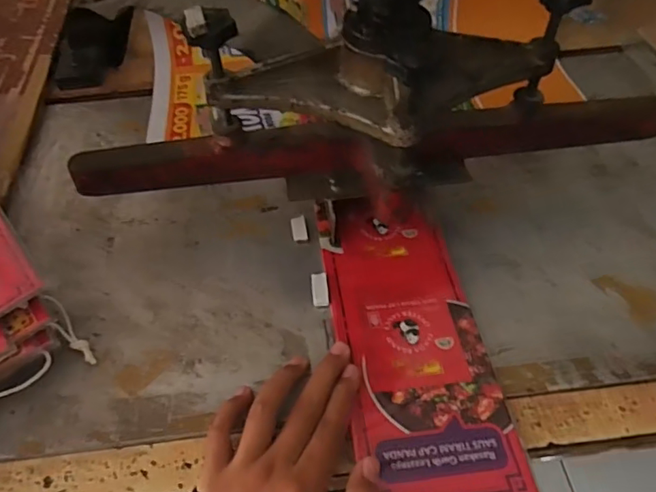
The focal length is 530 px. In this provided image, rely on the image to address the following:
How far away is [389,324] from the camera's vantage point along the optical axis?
412 mm

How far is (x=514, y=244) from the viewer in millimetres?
463

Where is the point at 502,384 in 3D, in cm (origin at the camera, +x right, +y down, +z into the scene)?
(12.3, 9.8, 38.7)

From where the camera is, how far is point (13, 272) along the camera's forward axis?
369mm

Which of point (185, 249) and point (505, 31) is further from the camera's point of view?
point (505, 31)

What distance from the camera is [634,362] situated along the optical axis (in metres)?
0.396

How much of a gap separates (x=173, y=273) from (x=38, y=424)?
0.147 metres

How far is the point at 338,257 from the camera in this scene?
453mm

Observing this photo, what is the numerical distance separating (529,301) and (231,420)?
0.803ft

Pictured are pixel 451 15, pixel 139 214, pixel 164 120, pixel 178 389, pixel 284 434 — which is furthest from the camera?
pixel 451 15

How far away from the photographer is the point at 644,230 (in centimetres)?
47.7

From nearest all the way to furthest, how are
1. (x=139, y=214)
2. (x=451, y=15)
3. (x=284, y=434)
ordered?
(x=284, y=434), (x=139, y=214), (x=451, y=15)

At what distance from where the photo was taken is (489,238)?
465 mm

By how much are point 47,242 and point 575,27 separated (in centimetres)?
68.8

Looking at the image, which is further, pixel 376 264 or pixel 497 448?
pixel 376 264

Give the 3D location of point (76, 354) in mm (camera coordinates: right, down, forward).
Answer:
(-186, 80, 388)

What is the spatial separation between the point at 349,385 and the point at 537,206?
247mm

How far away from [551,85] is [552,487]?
0.944 meters

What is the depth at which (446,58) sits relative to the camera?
1.229ft

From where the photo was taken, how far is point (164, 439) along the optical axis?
361mm

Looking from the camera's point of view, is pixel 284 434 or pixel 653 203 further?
pixel 653 203

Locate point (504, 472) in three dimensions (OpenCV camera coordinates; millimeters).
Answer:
(110, 141, 344)

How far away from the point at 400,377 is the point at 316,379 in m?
0.063
